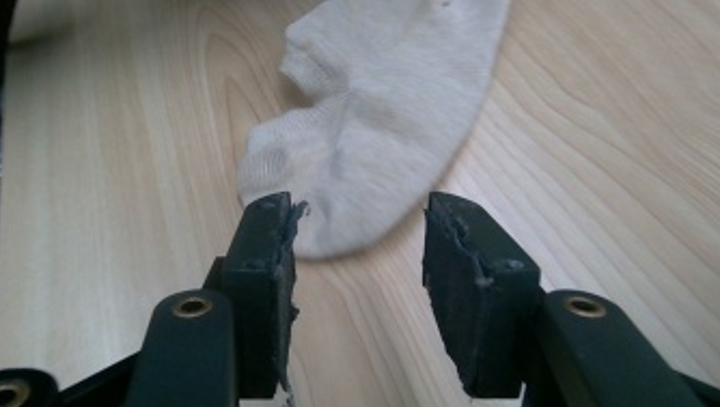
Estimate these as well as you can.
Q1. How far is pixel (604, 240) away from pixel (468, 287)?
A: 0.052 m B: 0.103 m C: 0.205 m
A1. B

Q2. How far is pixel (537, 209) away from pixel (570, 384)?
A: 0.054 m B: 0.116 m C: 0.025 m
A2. B

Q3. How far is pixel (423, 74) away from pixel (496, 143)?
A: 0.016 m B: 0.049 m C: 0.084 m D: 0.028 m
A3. B

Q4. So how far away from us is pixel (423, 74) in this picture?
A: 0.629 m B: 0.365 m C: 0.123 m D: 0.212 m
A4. D

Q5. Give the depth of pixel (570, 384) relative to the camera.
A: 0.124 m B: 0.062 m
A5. B

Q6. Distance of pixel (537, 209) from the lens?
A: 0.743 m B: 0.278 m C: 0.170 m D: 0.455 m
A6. C

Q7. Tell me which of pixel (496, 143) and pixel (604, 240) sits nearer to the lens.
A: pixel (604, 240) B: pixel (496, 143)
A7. A

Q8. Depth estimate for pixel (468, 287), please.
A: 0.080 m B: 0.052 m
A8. A

